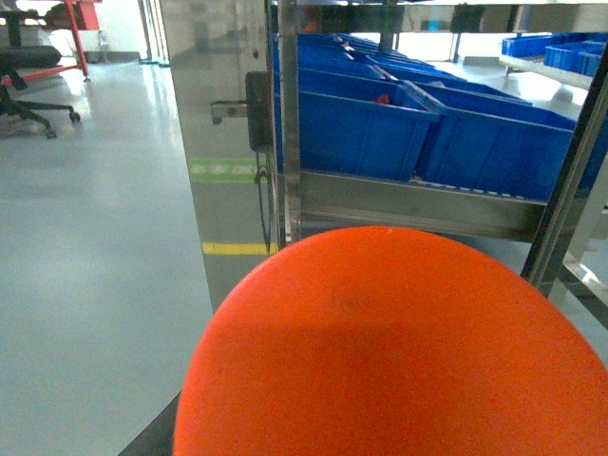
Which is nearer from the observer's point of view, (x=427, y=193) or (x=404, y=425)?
(x=404, y=425)

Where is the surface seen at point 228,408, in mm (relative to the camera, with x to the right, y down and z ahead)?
(-14, 29, 64)

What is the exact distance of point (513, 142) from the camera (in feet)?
2.76

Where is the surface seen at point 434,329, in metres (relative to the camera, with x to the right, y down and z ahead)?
(0.023, 0.017, 0.071)

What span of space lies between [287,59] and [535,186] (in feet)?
2.21

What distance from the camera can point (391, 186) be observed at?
825 mm

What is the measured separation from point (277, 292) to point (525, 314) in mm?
48

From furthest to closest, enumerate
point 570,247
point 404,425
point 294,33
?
point 570,247 → point 294,33 → point 404,425

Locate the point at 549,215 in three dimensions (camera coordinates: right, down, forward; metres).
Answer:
(0.519, -0.048, 0.825)

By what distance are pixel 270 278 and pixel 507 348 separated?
0.05 meters

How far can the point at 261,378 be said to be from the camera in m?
0.07

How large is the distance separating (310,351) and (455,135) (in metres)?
0.85

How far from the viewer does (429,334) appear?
7.0 centimetres

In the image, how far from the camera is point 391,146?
832 millimetres

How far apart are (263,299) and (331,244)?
0.02 metres

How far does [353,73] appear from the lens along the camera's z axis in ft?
4.69

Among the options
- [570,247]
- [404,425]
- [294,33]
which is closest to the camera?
[404,425]

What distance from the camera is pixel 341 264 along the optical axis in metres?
0.08

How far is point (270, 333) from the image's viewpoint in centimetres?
7.1

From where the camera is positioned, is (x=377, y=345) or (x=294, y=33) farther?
(x=294, y=33)

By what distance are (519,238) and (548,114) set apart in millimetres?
466

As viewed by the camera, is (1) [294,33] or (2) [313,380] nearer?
(2) [313,380]

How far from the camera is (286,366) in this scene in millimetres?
67
